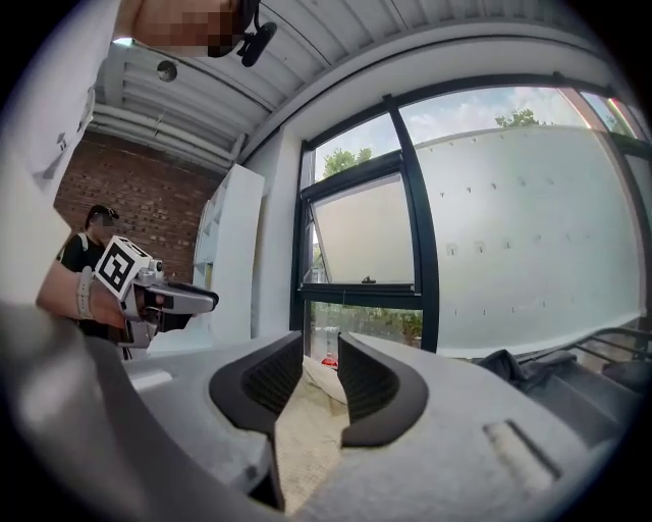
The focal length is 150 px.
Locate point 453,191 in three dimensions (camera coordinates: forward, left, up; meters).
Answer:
(0.650, -0.726, 0.369)

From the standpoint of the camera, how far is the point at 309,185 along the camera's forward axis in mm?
1367

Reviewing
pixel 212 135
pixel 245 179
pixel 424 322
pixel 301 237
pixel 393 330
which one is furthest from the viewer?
pixel 212 135

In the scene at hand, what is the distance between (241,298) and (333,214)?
0.917m

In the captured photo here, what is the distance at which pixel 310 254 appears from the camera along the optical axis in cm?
129.4

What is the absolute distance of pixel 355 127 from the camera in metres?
1.132

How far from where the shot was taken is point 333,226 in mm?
1225

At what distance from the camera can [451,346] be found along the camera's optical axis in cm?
57.7

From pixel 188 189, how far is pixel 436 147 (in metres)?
2.429

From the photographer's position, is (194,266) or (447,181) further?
(194,266)

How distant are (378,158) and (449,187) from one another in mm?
478

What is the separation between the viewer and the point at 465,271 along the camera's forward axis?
0.596m

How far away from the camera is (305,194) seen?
1.261m

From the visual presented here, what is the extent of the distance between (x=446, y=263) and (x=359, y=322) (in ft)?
2.073

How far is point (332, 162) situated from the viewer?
125.3 centimetres

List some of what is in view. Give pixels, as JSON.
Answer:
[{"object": "beige cloth", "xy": [306, 428]}]

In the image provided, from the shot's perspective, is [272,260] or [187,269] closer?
[272,260]

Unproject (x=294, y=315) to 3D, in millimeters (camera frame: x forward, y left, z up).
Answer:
(1154, 205, -445)
